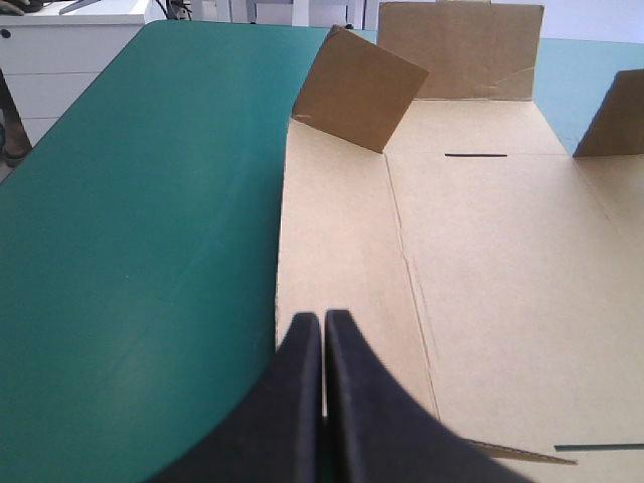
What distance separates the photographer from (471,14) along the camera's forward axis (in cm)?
52.0

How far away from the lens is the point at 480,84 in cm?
55.1

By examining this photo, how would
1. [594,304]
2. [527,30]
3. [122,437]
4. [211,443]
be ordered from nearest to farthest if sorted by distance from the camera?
[211,443], [122,437], [594,304], [527,30]

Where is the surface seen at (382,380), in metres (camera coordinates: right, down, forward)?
(0.011, 0.028, 0.085)

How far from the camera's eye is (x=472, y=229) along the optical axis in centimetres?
40.4

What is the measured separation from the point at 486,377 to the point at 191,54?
529 mm

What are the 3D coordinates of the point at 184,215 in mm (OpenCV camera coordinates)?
(-110, -1, 410)

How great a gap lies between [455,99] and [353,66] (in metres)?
0.183

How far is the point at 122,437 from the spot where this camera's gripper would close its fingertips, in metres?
0.207

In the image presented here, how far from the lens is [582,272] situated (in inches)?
14.66

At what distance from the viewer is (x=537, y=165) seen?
476 mm

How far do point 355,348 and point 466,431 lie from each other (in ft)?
0.719

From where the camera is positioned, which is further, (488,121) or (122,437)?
(488,121)

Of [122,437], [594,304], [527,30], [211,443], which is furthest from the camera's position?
[527,30]

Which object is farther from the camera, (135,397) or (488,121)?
(488,121)

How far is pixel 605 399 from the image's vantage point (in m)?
0.296

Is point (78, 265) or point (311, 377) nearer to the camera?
point (311, 377)

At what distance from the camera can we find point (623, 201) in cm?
43.6

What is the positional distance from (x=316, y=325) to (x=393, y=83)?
35.6cm

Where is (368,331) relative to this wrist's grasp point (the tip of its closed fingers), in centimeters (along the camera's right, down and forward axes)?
(2.9, 3.8, 18.1)

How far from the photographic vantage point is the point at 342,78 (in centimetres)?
42.7

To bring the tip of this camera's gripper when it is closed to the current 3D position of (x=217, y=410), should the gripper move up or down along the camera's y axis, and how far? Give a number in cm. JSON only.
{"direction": "down", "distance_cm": 7.9}

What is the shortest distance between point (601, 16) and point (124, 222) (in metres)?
1.684

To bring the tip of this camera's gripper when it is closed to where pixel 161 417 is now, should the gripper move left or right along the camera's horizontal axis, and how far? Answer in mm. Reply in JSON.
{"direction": "left", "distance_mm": 89}

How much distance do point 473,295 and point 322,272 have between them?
115 millimetres

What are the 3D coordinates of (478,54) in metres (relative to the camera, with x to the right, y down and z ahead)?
(0.172, -0.174, 0.538)

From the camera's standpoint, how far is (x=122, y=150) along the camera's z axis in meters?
0.479
